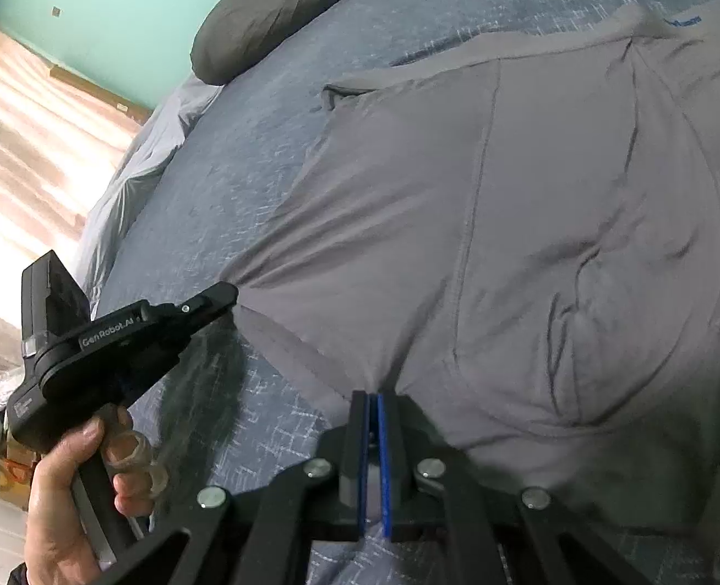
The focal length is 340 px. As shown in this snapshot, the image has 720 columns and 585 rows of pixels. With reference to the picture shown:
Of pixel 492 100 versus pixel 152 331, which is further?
pixel 152 331

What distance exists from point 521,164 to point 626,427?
10.4 cm

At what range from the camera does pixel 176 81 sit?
121.4 centimetres

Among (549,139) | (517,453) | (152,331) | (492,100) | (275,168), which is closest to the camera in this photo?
(517,453)

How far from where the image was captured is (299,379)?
0.526ft

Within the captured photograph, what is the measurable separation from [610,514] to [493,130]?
15.9 centimetres

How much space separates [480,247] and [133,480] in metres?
0.223

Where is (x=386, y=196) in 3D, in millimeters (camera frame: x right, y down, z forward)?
(13, -47, 163)

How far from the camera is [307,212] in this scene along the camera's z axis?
19.2 centimetres

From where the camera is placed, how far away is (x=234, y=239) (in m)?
0.267

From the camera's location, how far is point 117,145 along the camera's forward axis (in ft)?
4.349

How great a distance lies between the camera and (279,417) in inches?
6.45

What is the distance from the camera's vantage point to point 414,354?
0.123m

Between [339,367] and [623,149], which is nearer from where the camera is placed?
[623,149]

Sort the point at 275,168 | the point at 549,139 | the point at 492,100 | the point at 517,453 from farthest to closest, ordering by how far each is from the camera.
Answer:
the point at 275,168
the point at 492,100
the point at 549,139
the point at 517,453

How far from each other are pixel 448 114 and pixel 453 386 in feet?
0.457

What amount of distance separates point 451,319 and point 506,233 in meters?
0.038

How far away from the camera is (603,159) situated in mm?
95

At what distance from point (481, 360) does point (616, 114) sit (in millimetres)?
120

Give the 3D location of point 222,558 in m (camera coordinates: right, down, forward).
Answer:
(-0.029, 0.053, 0.048)

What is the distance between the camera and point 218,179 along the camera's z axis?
39.0 centimetres

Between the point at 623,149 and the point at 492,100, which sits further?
the point at 492,100

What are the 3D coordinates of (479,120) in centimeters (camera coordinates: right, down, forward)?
(5.8, -8.6, 14.4)
